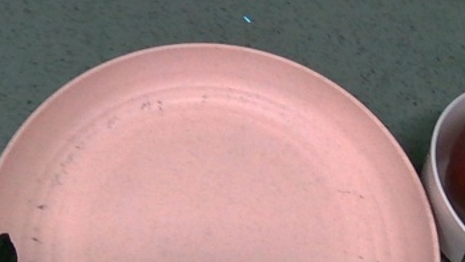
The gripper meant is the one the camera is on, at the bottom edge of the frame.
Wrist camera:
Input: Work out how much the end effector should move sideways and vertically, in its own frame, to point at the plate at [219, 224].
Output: Move 0.8 centimeters right and 10.4 centimeters down.
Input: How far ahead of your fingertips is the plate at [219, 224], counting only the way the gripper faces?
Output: Something like 14.9 centimeters.
